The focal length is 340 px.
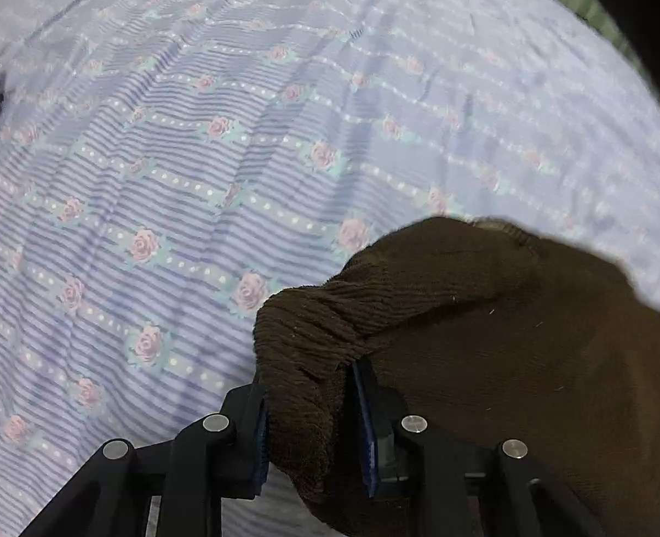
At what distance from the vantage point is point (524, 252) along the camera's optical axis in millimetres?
202

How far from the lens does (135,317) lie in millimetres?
189

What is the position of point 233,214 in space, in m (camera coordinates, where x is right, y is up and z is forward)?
(-0.066, 0.037, 0.225)

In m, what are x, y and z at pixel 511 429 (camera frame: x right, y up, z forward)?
(0.108, -0.094, 0.162)

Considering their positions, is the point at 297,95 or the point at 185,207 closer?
the point at 185,207

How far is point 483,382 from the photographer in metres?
0.172

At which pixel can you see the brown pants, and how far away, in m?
[510, 352], 0.178 m

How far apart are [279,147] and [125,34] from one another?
0.324m

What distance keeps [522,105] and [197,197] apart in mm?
382

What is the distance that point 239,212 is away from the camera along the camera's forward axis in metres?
0.226

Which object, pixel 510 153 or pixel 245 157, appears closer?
pixel 245 157

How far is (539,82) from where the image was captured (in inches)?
14.88

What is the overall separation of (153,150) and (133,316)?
140 millimetres

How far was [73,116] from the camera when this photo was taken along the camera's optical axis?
0.806ft

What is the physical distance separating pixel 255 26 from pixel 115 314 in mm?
354

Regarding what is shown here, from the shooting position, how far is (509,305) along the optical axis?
0.623 feet

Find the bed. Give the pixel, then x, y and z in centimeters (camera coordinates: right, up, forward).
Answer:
(208,122), at (-10.2, 12.5, 25.6)

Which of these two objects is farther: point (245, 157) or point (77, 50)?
point (77, 50)

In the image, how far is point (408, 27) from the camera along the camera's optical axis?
1.184 feet
